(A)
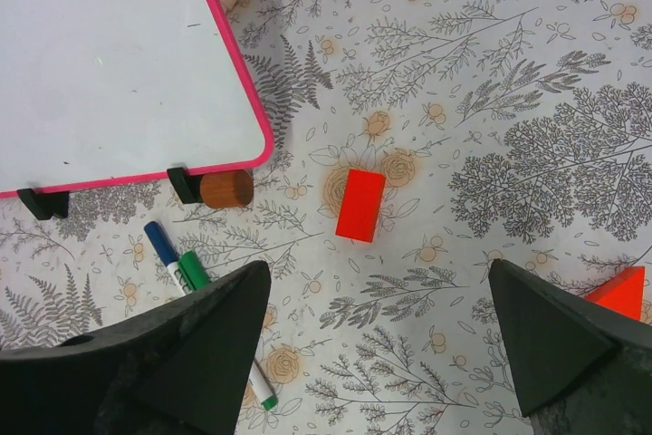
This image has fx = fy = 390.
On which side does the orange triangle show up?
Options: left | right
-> right
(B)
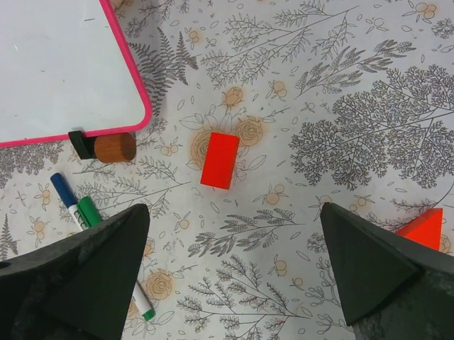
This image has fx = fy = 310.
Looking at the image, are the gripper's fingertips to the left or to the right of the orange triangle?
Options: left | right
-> left
